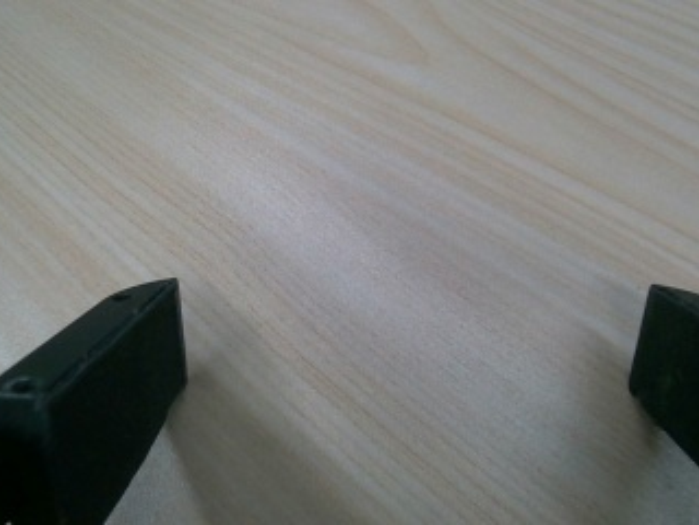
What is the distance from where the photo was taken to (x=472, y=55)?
0.142 metres

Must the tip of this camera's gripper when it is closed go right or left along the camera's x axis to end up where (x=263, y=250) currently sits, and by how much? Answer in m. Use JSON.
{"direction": "left", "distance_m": 0.032}

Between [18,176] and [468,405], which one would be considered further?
[18,176]

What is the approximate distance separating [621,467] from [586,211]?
5.9 cm

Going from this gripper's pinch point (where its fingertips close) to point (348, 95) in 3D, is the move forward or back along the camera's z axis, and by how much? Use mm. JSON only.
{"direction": "forward", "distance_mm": 23}

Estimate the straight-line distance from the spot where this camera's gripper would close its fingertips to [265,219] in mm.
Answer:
36

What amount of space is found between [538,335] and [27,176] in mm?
132

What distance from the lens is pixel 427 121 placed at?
5.12 inches

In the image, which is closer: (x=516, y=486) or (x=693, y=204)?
(x=516, y=486)

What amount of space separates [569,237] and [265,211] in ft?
0.242

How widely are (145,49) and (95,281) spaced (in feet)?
0.256

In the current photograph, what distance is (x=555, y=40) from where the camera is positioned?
144mm

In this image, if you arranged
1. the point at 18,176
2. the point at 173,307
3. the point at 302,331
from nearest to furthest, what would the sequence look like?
1. the point at 173,307
2. the point at 302,331
3. the point at 18,176

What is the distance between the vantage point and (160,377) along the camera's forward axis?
0.075 metres

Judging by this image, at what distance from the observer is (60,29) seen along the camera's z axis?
5.92 inches

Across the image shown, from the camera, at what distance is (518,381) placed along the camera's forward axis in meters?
0.097

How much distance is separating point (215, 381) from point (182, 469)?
17 millimetres

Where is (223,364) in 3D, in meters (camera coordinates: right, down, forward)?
(-0.026, 0.021, 0.100)

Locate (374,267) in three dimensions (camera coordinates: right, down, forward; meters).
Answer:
(0.006, 0.001, 0.110)

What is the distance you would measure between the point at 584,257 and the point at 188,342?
9.2 centimetres

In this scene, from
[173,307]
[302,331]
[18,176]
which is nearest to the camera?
[173,307]

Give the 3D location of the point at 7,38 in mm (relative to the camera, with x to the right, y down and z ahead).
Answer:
(-106, -70, 149)

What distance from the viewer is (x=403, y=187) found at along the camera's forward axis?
120mm

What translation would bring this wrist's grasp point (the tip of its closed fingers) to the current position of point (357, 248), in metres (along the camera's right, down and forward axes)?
(-0.009, -0.010, 0.000)

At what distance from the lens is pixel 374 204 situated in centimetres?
11.8

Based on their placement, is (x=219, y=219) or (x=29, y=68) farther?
(x=29, y=68)

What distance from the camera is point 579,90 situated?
0.134 m
